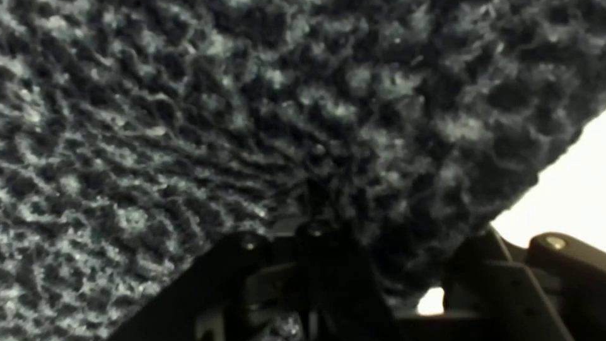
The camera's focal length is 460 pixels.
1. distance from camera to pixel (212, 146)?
0.149 meters
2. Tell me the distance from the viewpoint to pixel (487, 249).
0.119 meters
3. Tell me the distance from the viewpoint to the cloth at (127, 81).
0.142 meters
